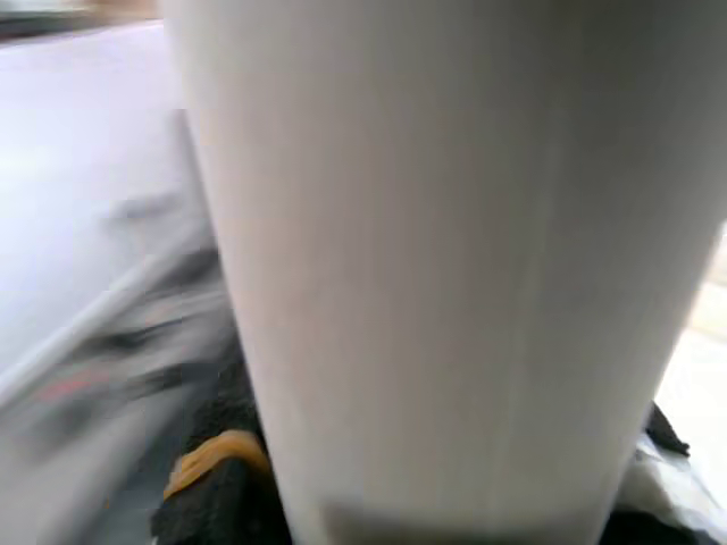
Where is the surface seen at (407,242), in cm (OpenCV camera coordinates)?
(0.4, -0.2, 4.1)

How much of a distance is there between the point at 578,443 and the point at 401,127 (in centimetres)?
4.2

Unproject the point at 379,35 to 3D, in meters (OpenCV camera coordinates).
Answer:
(0.001, -0.017, 0.034)

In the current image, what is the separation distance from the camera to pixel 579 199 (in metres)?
0.038

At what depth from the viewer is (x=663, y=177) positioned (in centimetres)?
3.9

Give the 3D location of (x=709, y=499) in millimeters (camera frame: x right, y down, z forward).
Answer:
(43, 29, 58)

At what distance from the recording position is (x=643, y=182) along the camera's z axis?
0.039 meters

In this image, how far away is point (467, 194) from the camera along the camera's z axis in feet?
0.126

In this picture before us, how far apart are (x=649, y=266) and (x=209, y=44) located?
4.4 cm

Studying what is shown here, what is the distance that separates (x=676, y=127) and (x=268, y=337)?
4.5 cm

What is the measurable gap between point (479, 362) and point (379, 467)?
0.067ft

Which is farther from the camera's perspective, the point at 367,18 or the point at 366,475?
the point at 366,475

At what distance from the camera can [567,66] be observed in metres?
0.034

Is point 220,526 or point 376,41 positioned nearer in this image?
point 376,41

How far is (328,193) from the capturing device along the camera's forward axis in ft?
0.134

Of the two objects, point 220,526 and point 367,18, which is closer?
point 367,18

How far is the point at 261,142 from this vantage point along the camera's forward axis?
0.136ft

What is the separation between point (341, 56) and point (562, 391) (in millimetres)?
39

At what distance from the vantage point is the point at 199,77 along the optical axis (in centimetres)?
4.2

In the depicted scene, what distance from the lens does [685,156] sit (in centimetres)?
3.8

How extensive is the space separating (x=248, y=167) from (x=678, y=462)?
0.066m
